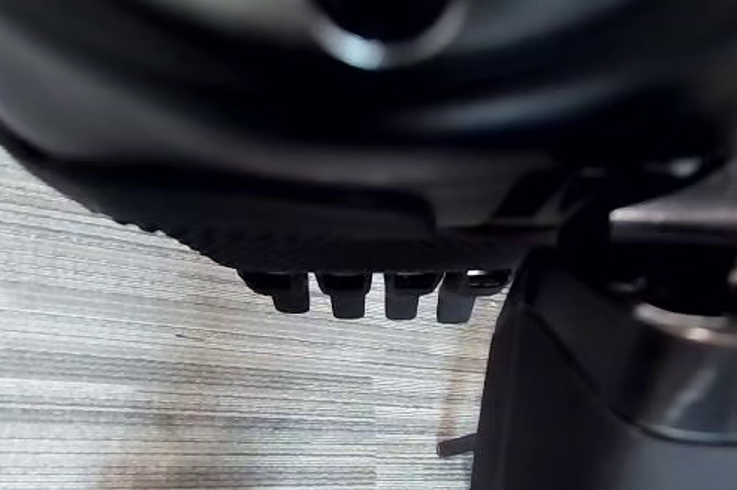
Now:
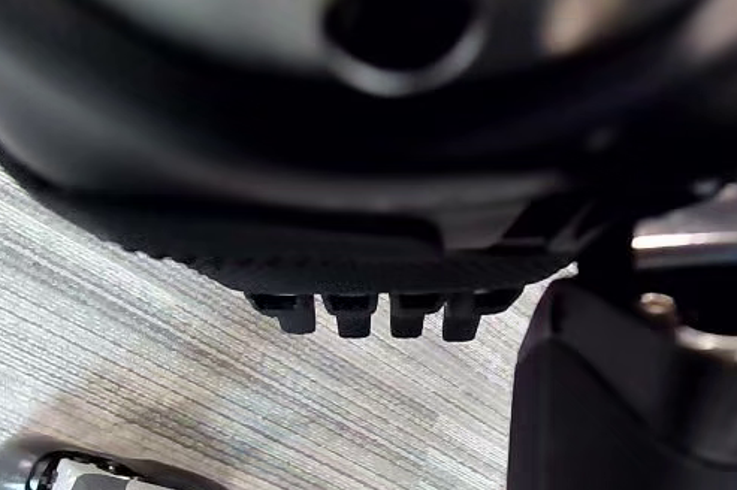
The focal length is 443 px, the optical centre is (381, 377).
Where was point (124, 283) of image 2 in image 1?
[91, 393]
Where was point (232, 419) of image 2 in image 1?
[217, 453]
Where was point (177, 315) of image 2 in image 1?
[141, 399]
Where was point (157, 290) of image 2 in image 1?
[117, 387]
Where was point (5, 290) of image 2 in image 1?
[13, 438]
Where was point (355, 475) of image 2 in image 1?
[326, 452]
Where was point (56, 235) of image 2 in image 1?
[25, 383]
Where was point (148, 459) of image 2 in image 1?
out of view
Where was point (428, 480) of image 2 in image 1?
[385, 430]
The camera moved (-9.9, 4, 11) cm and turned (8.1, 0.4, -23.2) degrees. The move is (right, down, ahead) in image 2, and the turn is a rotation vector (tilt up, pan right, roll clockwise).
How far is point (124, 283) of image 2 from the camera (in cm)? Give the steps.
Match in image 1: (91, 393)
Lens distortion: small
With the camera's turn undone = (91, 393) rotated by (-8.1, -0.4, 23.2) degrees = (92, 338)
Disparity in y = 338 − 283 = 55 px
Pixels from centre = 338 − 377 = -39 px
Depth = (focal length × move down − pixels from centre × move ahead) ÷ disparity = (443 × 4 − (-39) × 11) ÷ 55 = (1772 − (-429)) ÷ 55 = 2201 ÷ 55 = 40.0 cm
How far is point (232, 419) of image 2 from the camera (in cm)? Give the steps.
Match in image 1: (217, 453)
Lens distortion: small
With the camera's turn undone = (217, 453) rotated by (-8.1, -0.4, 23.2) degrees = (180, 443)
Disparity in x = 180 − 232 = -52 px
Pixels from centre = 180 − 381 = -201 px
Depth = (focal length × move right − pixels from centre × move ahead) ÷ disparity = (443 × (-9.9) − (-201) × 11) ÷ (-52) = (-4385.7 − (-2211)) ÷ (-52) = -2174.7 ÷ (-52) = 41.8 cm
